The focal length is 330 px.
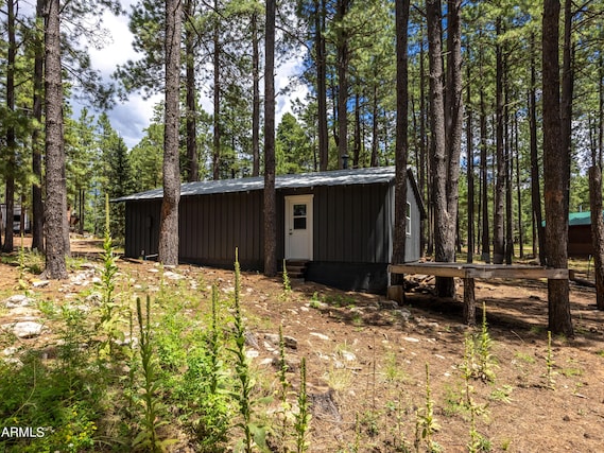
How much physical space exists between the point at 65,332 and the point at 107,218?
1.53m

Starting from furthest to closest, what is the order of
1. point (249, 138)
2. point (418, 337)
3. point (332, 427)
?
point (249, 138)
point (418, 337)
point (332, 427)

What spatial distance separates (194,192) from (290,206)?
148 inches

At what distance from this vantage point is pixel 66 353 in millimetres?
3083

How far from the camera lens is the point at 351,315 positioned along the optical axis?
6.87 m

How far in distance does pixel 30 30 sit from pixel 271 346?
32.3ft

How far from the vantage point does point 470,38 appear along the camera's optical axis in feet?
52.6

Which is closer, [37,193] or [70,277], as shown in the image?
[70,277]

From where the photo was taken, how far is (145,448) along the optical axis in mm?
2220

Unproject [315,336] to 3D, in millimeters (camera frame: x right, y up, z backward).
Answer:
(220, -1730, -5219)

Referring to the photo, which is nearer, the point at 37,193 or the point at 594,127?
the point at 37,193

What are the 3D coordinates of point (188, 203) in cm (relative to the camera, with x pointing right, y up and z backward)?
(-426, 88, -1260)

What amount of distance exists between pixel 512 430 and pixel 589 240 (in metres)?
27.1

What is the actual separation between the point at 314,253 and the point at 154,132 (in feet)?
69.9

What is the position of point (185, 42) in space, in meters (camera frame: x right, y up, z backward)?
(-5.10, 8.04, -14.70)

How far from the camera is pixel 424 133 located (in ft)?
67.9

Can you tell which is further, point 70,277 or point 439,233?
point 439,233

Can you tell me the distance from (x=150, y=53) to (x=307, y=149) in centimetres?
1523

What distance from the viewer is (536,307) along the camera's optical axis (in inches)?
337

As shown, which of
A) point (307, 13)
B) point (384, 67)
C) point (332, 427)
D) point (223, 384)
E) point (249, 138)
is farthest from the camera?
point (249, 138)

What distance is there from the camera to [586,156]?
23.3m

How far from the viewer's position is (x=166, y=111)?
8872mm

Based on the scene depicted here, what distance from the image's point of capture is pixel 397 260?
8348 millimetres
